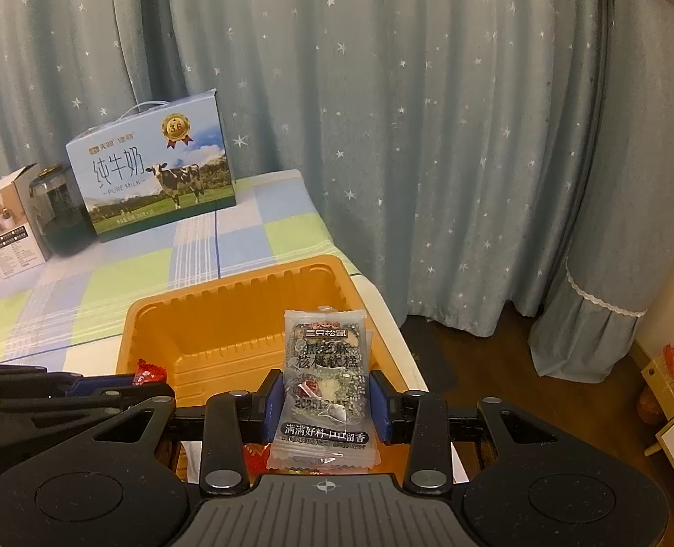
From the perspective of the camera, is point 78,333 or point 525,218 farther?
point 525,218

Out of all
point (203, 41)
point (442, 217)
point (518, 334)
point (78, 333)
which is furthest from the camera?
point (518, 334)

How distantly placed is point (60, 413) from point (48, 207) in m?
0.58

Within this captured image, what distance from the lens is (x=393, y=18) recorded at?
2.153 feet

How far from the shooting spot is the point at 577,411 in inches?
38.99

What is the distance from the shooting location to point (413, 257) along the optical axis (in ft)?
3.78

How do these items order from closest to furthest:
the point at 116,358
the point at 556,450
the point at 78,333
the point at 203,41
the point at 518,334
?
the point at 556,450 → the point at 116,358 → the point at 78,333 → the point at 203,41 → the point at 518,334

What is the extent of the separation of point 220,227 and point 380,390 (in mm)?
486

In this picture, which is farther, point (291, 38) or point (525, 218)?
point (525, 218)

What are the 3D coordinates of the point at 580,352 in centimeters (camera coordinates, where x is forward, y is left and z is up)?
(100.7, -87.0, -26.6)

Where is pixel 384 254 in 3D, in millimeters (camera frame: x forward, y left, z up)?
(1030, -141, 57)

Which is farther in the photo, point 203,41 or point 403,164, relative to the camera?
point 403,164

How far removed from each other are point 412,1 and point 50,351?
38.76 inches

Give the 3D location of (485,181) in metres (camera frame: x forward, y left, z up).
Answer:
(0.943, -0.434, 0.275)

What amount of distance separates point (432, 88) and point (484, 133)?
0.646 ft

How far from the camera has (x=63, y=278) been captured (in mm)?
462

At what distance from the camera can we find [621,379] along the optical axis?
1054 millimetres

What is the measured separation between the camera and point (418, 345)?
1.28m

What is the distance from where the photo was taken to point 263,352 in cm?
33.1

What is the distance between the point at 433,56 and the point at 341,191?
0.44 m

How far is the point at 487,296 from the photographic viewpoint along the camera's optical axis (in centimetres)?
115.8

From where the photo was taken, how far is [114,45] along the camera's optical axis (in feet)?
1.55

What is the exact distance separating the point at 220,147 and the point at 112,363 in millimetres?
377
